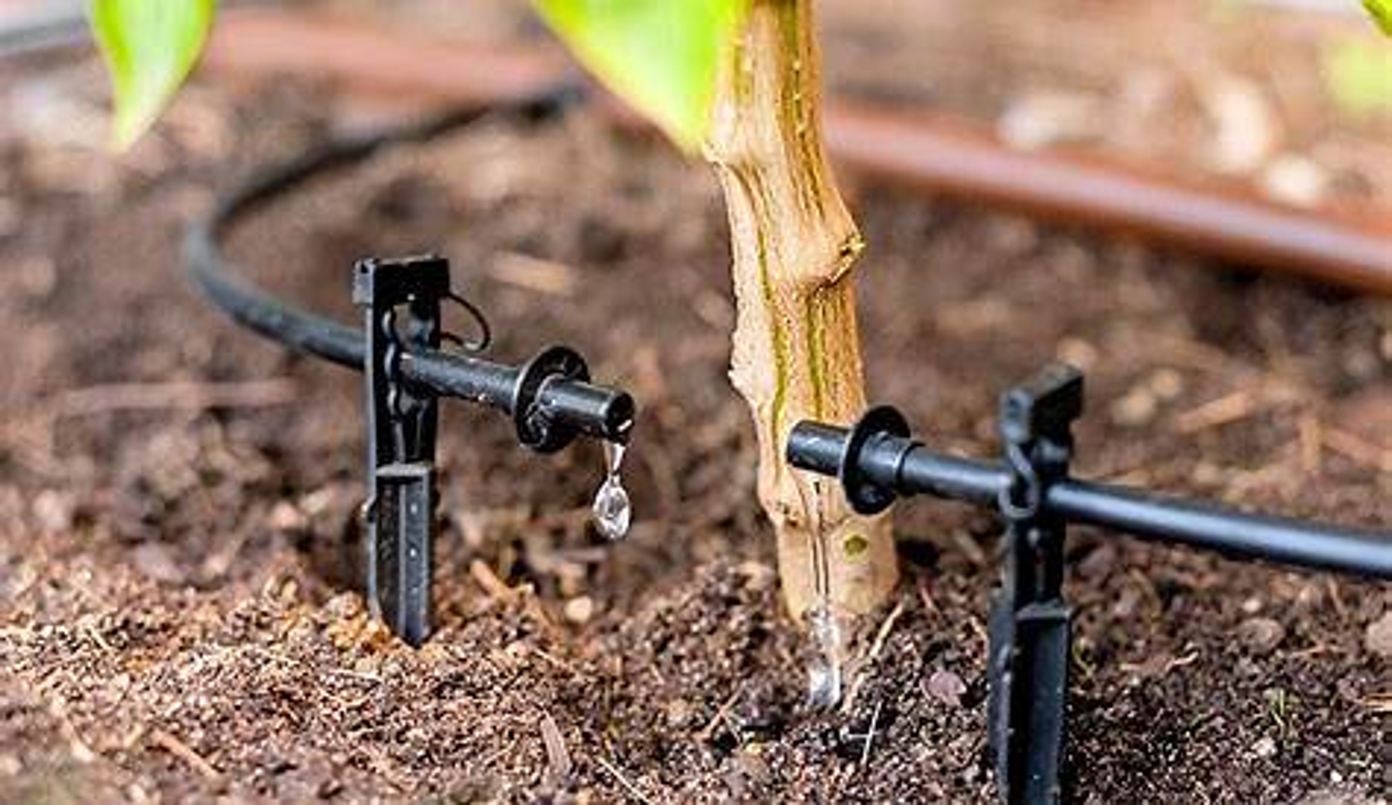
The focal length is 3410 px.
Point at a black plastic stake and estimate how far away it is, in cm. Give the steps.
Pixel: (400, 439)
Edge pixels: (400, 260), (406, 641)
Apparent size = √((406 - 400)² + (641 - 260)²) = 381 px
Physical size ≈ 6.8 cm
Depth = focal length · physical size / apparent size = 3410 · 6.8 / 381 = 60.9 cm
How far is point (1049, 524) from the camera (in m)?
0.542
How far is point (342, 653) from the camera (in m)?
0.594
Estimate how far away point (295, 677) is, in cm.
58.4
